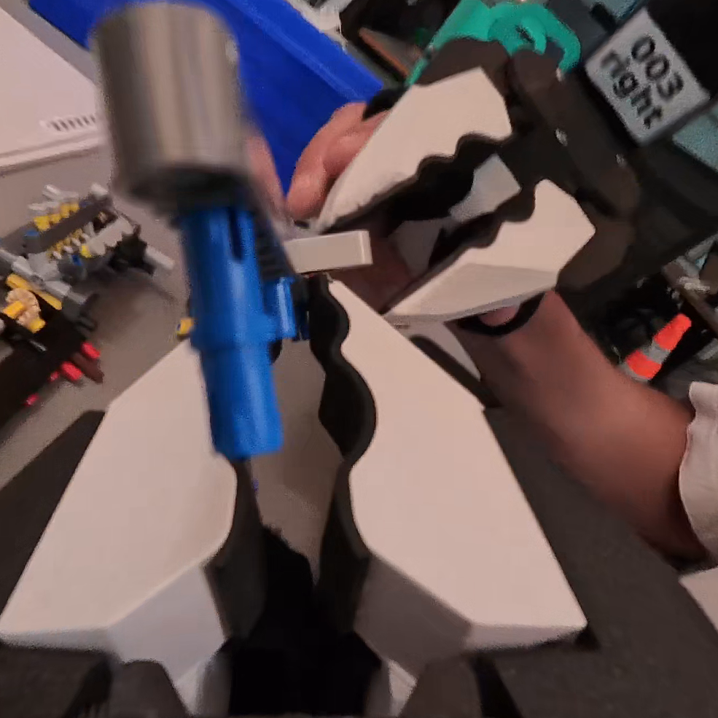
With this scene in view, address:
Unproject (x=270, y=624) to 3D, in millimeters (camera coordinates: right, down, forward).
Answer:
(-34, 96, 210)

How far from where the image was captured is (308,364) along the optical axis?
1.164ft

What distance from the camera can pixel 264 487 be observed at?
0.258 meters

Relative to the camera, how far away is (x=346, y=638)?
214mm

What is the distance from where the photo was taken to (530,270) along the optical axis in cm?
17.5

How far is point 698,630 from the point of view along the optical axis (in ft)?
0.226

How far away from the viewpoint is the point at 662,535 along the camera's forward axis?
1.403 ft

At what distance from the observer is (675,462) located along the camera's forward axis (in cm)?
41.8

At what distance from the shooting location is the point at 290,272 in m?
0.112

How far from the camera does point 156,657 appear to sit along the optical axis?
0.208 ft
